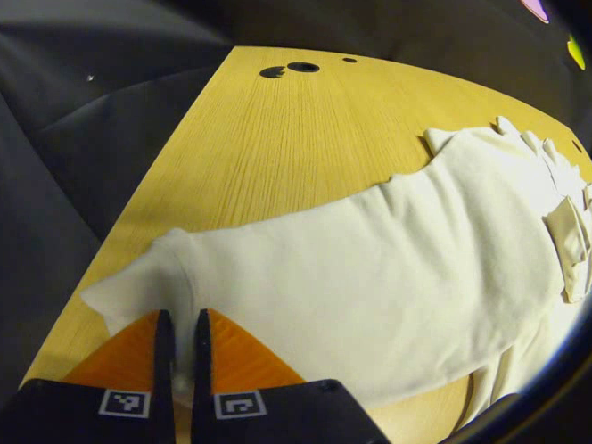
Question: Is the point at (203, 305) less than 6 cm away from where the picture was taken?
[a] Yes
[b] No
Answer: b

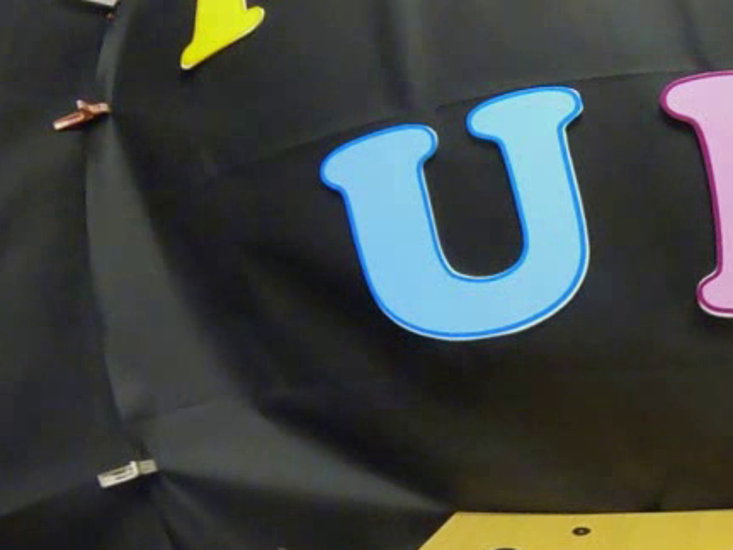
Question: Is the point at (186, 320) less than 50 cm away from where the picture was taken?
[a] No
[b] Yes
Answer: a

